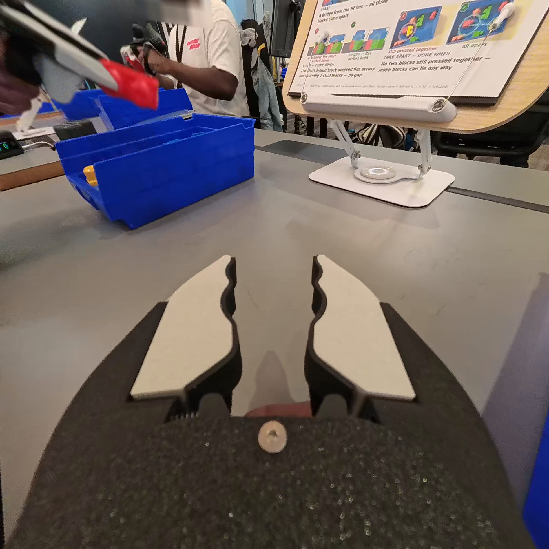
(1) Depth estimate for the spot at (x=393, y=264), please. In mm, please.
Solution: 265
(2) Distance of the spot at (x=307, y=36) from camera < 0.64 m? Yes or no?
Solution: yes
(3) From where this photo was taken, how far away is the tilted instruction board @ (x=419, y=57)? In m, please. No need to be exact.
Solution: 0.27
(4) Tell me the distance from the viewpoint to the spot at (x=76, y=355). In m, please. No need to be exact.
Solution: 0.21
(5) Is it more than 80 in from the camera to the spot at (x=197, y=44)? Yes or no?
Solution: no
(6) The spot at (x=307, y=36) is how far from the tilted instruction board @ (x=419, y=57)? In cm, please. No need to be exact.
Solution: 19
